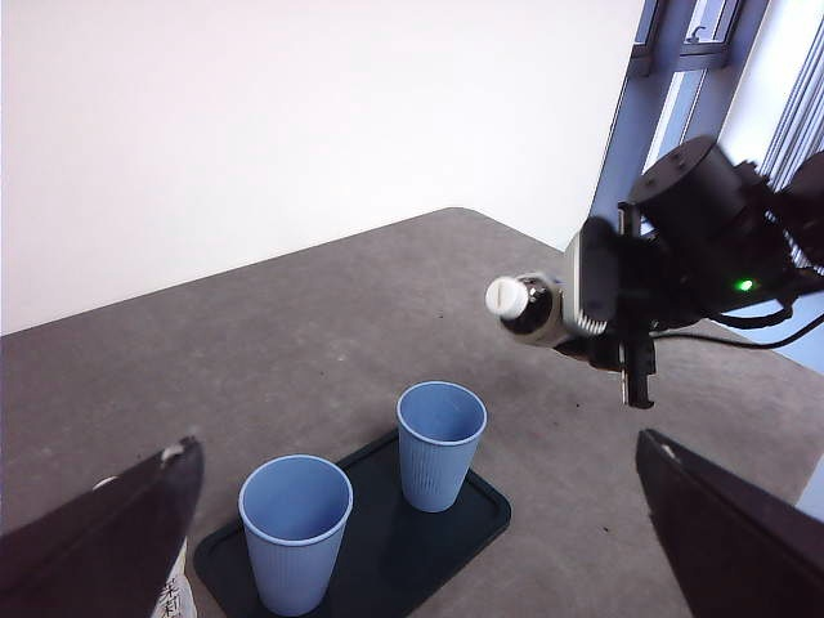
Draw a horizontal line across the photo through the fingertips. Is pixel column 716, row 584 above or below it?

In the photo, pixel column 716, row 584 is below the fingertips.

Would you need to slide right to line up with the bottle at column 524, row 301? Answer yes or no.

Yes.

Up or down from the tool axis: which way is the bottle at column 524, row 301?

The gripper should go down.

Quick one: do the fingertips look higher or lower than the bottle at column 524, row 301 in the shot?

The fingertips are lower in the shot.

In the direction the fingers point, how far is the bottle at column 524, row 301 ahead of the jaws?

The bottle at column 524, row 301 is 29.4 cm ahead.

